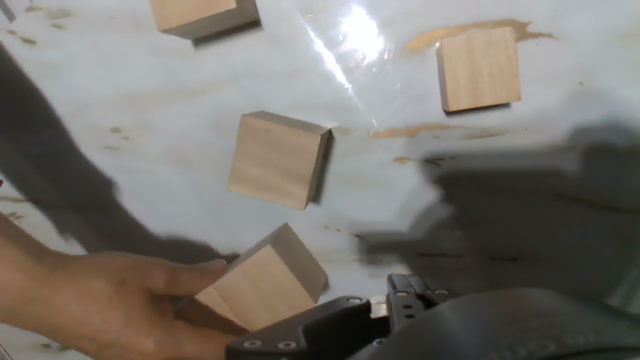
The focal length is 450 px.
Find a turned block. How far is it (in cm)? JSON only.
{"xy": [192, 19], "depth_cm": 31.6}
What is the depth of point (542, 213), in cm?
37.0
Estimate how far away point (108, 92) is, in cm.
39.7
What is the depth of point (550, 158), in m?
0.36
